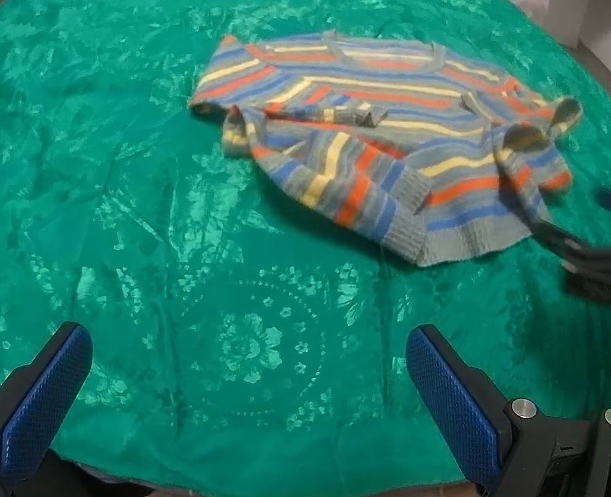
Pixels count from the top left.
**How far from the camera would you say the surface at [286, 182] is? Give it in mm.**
~256 millimetres.

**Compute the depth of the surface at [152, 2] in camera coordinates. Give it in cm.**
~54.8 centimetres.

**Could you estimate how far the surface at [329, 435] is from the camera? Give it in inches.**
~8.9 inches.

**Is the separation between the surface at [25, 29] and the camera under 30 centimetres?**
Nope.

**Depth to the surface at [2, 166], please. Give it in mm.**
~305 millimetres.

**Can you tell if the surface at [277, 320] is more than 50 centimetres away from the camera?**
Nope.

